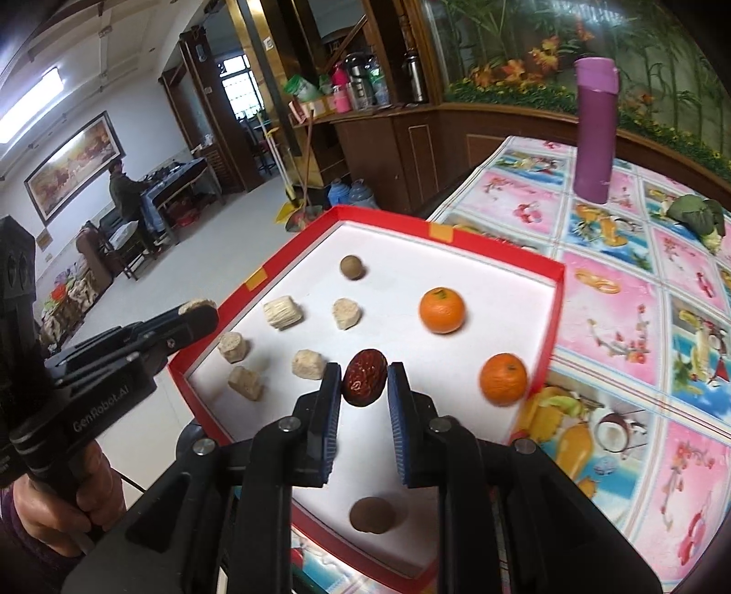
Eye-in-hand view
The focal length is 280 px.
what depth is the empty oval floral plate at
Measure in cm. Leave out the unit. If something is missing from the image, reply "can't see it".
can't see it
